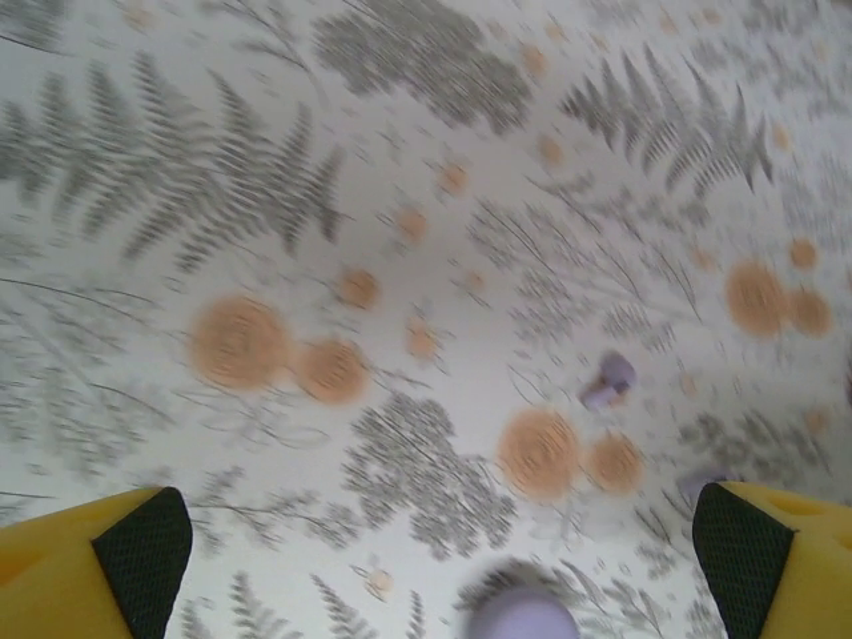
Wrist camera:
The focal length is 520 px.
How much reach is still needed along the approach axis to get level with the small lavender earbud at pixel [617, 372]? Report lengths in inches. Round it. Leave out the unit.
6
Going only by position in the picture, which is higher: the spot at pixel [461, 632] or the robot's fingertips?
the robot's fingertips
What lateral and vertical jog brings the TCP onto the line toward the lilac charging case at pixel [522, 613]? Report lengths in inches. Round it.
1 right; 5 down
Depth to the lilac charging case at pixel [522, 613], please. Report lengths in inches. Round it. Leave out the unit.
8
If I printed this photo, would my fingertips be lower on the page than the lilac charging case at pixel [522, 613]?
no
